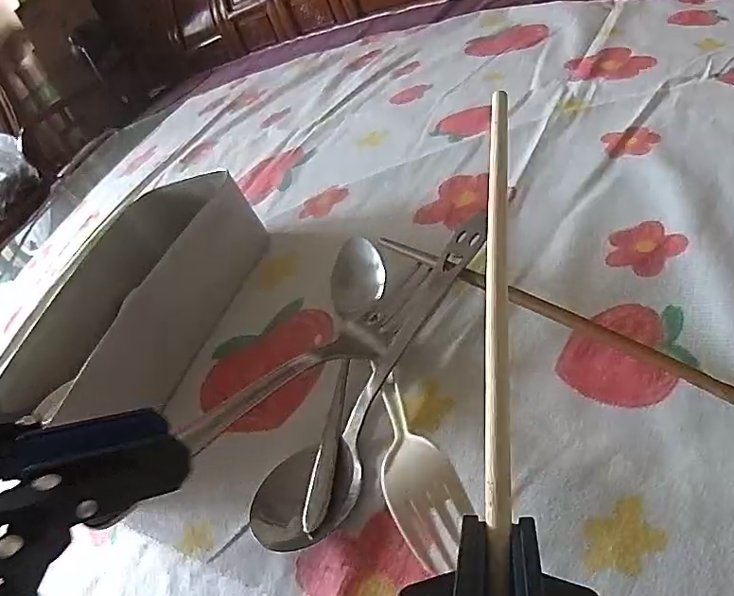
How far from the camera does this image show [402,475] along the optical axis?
6.46 inches

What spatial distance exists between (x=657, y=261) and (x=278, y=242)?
23.6 cm

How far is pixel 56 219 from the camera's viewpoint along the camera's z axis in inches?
31.87

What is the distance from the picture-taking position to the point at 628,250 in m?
0.24

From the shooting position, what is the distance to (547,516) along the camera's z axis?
168mm

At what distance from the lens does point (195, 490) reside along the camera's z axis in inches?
9.84

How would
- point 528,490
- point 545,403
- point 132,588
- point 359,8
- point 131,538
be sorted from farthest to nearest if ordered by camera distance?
point 359,8 → point 131,538 → point 132,588 → point 545,403 → point 528,490

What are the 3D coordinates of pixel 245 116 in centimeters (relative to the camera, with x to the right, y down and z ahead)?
(-14.7, -21.1, 64.8)

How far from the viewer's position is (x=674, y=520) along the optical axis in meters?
0.15

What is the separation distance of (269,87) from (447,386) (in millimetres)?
592

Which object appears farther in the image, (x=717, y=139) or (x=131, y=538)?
(x=717, y=139)

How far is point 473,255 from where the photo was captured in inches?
10.88

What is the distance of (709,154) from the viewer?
26.3cm

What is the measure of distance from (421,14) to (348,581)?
1196 millimetres

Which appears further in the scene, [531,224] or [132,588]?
[531,224]

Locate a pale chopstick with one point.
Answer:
[497,286]

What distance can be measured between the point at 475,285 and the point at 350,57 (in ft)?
1.58

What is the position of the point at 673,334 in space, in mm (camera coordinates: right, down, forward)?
(113, 11, 195)
